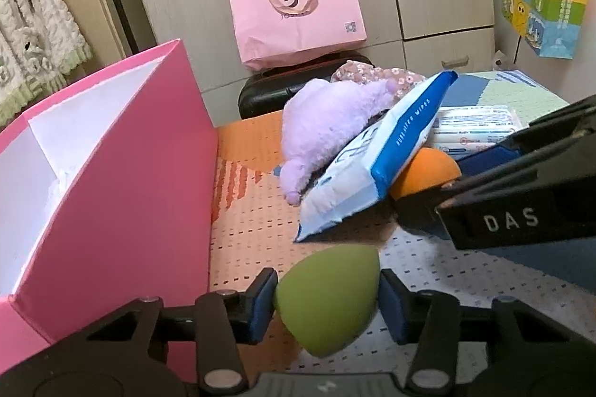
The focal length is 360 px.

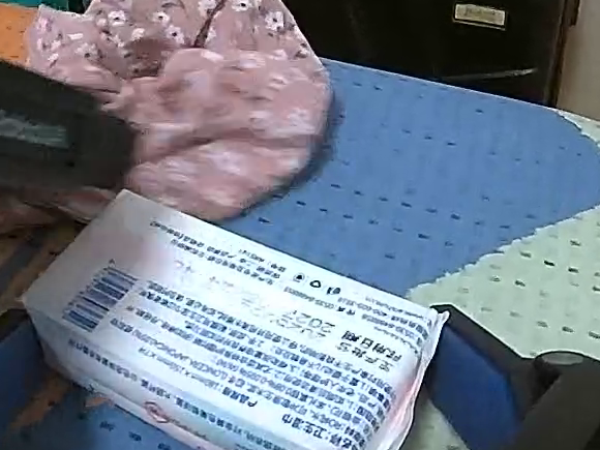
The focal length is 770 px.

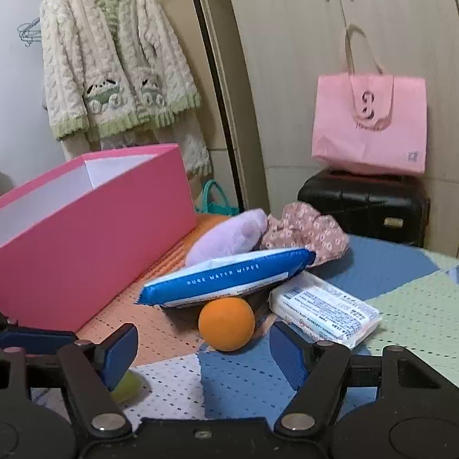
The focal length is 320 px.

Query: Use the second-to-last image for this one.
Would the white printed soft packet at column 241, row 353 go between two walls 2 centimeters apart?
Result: No
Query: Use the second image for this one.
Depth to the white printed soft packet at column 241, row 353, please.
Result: Roughly 13 centimeters from the viewpoint.
